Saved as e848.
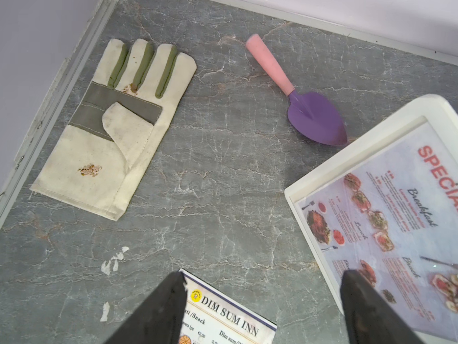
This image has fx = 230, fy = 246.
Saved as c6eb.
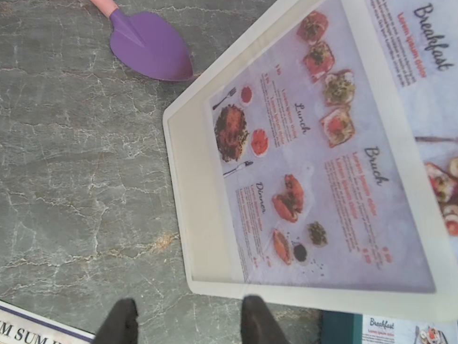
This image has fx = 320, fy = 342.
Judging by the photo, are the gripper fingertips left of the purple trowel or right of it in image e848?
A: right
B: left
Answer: B
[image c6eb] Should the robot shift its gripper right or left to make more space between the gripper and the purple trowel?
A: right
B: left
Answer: A
